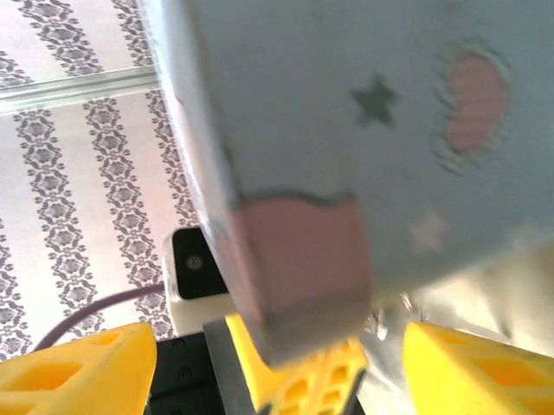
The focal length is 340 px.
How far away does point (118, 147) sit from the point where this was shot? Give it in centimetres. 74.0 centimetres
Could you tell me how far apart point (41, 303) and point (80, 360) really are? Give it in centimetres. 75.4 centimetres
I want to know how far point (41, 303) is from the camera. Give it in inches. 26.5 inches
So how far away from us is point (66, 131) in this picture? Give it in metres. 0.718 metres
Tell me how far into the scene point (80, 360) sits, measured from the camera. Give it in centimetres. 7.1 centimetres
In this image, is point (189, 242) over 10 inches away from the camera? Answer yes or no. no
